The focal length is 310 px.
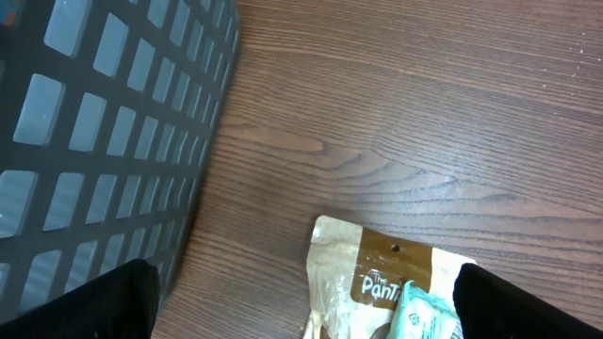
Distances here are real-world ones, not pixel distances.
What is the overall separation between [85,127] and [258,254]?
0.213 metres

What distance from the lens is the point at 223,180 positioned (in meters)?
0.320

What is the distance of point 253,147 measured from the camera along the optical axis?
1.043 ft

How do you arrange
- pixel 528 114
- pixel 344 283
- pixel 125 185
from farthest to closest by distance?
pixel 528 114, pixel 344 283, pixel 125 185

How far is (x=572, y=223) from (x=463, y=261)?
4.02 inches

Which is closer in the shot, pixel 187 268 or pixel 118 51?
pixel 118 51

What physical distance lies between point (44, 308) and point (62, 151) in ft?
0.271

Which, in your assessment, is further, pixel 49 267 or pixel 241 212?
pixel 241 212

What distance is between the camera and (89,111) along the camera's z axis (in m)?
0.132

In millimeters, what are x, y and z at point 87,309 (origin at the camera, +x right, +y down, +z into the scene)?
(-49, 31, 69)

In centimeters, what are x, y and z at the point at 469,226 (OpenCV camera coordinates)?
(15.7, 5.3, 28.6)

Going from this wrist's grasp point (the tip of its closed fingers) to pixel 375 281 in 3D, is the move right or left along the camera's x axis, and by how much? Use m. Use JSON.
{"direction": "right", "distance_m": 0.064}

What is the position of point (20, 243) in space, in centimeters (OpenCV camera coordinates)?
(-10.8, 2.8, 11.6)

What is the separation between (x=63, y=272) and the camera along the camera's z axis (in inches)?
5.57

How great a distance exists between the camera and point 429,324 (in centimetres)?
24.5

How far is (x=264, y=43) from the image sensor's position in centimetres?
32.3

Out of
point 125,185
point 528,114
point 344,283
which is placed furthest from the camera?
point 528,114

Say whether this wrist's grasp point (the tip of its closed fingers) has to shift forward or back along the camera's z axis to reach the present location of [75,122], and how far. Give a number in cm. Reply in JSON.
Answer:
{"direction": "forward", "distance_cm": 3.1}

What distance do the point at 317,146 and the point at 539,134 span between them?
0.208m

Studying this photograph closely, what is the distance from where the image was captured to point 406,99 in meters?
0.301

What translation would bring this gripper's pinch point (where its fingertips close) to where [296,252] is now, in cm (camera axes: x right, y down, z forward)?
(-0.5, 4.8, 21.0)

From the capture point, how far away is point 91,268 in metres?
0.161

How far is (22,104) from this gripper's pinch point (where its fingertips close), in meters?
0.109

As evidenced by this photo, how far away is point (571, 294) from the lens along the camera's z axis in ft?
0.890

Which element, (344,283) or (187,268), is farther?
(187,268)

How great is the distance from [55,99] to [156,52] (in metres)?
0.066

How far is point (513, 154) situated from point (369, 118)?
0.451 ft
